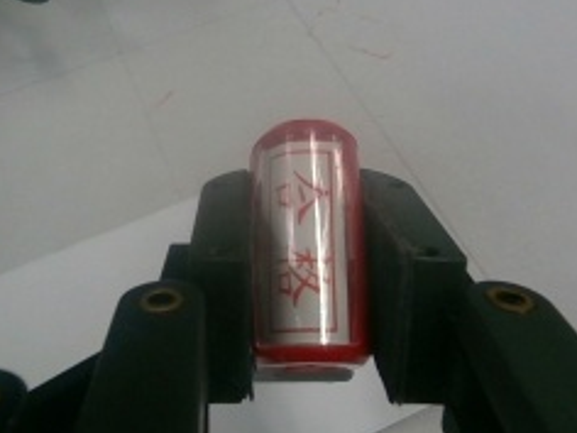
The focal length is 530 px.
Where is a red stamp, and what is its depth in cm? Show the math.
Pixel: (306, 248)
Edges: (302, 120), (313, 362)
Apparent size = √((313 − 302)² + (362 − 120)²) = 242 px
Actual size ≈ 4.3 cm
Depth = focal length × actual size ÷ apparent size = 530 × 4.3 ÷ 242 = 9.4 cm
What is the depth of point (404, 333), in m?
0.08
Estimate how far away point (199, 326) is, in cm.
6.6
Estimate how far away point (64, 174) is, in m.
0.23
